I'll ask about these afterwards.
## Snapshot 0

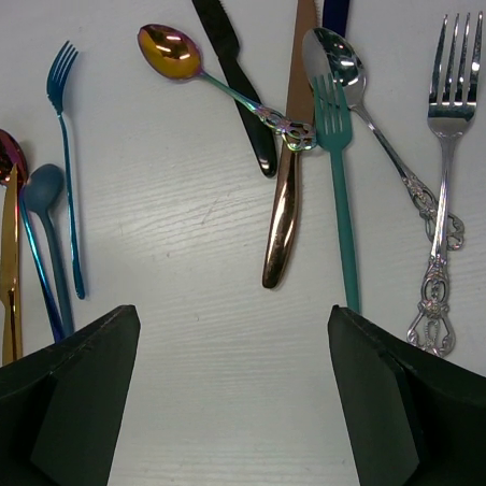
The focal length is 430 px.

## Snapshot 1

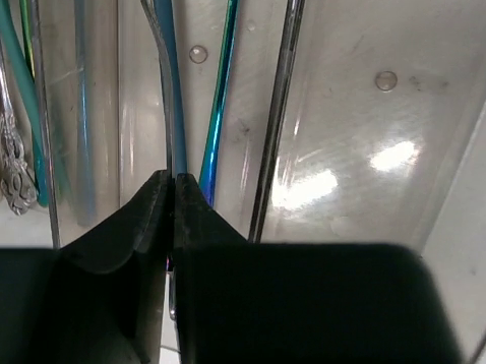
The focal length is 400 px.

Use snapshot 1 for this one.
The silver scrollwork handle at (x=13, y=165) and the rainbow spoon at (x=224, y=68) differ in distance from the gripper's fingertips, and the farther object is the silver scrollwork handle.
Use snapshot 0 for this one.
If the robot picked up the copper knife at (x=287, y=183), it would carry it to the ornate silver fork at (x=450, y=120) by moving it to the right in the frame.
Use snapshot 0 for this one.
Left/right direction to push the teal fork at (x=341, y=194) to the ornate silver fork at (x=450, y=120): right.
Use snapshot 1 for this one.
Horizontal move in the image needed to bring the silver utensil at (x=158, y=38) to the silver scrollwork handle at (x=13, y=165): left.
